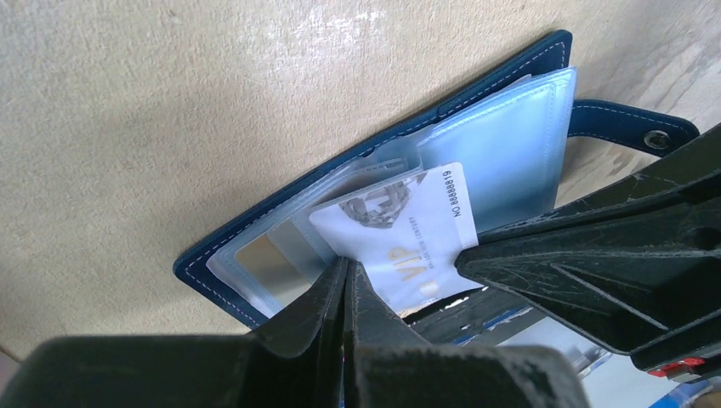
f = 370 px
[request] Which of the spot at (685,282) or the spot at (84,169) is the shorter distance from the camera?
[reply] the spot at (84,169)
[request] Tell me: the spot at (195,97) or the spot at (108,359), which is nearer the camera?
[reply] the spot at (108,359)
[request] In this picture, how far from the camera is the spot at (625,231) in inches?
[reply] 5.0 in
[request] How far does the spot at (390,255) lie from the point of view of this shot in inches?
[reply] 5.9 in
